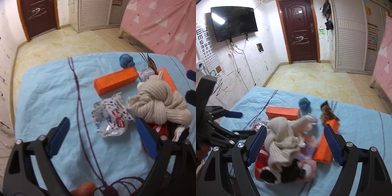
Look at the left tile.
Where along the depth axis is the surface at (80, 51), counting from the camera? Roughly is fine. 1334 mm.
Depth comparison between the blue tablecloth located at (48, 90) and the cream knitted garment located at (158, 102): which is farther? The blue tablecloth.
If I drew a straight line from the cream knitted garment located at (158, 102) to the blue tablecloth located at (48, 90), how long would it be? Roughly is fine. 193 mm.
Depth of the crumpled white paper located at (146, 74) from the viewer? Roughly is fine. 177 mm.
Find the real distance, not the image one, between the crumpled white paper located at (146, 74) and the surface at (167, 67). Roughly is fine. 142 mm.
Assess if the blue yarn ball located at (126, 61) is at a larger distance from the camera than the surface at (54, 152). Yes.
